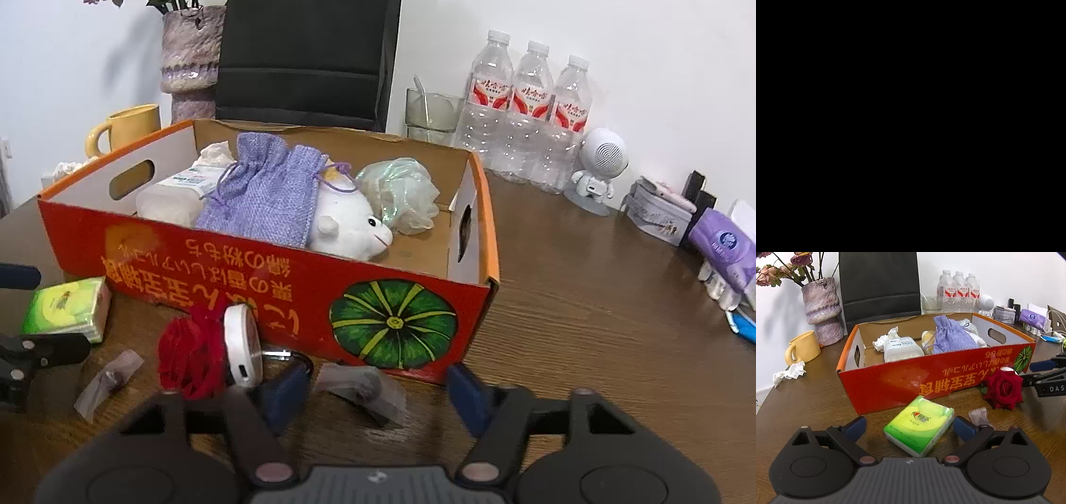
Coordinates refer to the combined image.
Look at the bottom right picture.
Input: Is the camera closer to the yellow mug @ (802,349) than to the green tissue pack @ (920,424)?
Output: no
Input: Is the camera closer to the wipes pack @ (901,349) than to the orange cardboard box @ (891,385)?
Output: no
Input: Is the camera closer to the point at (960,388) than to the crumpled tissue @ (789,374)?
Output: yes
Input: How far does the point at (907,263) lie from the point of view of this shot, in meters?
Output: 0.343m
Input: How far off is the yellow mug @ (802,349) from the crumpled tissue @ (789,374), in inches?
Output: 3.6in
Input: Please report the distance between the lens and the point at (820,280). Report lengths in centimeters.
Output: 30.0cm
